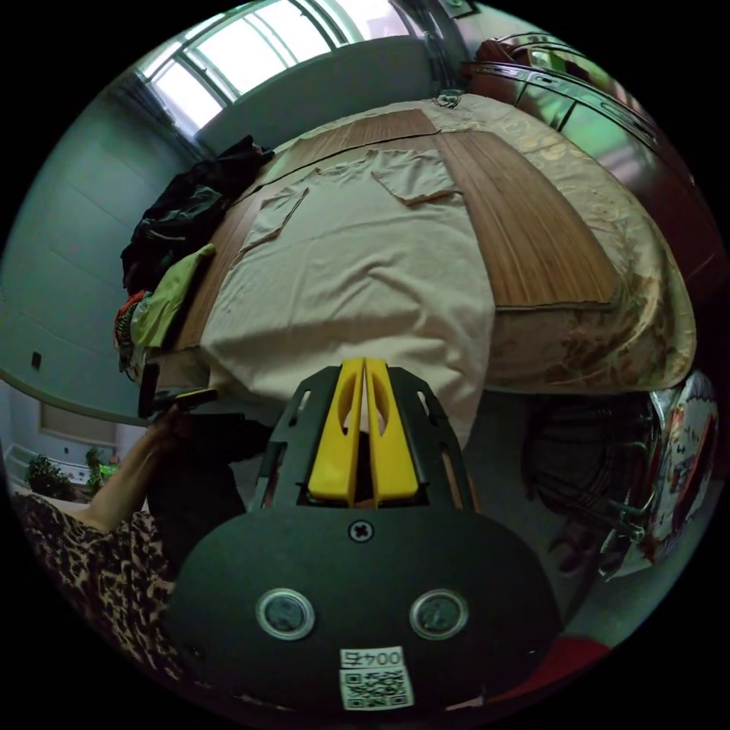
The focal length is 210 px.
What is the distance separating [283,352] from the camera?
0.31 m

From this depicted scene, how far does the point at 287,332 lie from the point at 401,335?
173 millimetres

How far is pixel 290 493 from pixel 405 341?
20.8cm

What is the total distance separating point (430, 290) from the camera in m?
0.24

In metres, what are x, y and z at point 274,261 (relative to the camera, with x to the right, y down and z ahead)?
(-0.189, -0.223, 0.375)

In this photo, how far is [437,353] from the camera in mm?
221

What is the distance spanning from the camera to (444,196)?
27.8 cm

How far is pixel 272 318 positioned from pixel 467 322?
287 millimetres

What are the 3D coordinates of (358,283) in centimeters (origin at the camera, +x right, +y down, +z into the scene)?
(-1.1, -12.1, 27.7)

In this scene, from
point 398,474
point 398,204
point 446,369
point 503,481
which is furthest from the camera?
point 503,481

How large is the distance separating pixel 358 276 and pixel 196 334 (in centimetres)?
42.6

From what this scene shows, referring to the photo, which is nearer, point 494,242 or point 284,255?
point 494,242

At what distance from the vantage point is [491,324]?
0.693 ft

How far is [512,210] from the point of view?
23.7cm

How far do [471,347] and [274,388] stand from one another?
0.917 feet

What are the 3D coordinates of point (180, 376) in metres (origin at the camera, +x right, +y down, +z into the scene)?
(-0.599, 0.018, 0.524)

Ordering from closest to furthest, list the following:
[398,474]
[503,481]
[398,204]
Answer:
[398,474] → [398,204] → [503,481]

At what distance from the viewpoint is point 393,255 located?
0.899ft

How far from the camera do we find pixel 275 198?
0.48 metres

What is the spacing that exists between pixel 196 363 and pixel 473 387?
59.5 cm

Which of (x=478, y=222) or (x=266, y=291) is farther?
(x=266, y=291)

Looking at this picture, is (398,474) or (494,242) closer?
(398,474)

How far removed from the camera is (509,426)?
0.61m
